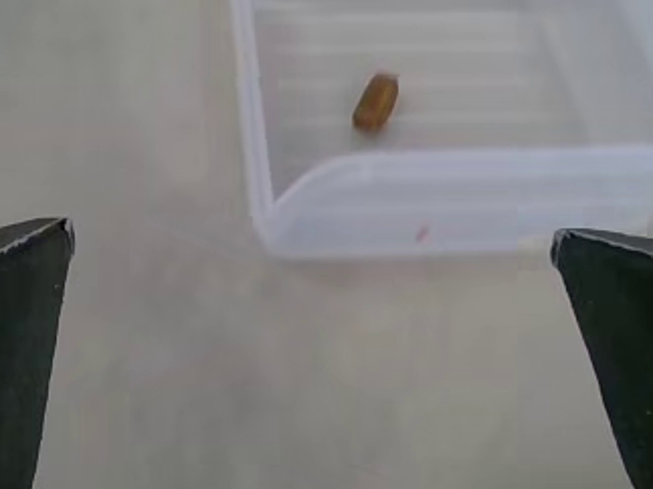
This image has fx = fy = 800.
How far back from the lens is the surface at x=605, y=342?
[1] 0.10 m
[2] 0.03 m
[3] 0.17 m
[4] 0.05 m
1
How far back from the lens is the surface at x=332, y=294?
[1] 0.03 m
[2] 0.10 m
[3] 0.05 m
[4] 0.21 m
4
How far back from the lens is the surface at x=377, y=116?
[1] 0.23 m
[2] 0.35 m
1
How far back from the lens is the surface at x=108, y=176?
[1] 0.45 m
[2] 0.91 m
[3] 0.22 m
3
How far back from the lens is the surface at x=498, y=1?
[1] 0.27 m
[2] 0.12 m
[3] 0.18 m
1
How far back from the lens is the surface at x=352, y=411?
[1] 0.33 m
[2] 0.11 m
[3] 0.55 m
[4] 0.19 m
4
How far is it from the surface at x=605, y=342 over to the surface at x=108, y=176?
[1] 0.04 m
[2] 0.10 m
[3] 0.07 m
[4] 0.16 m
4
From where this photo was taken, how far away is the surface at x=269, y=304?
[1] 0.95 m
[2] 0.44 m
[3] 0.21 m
3
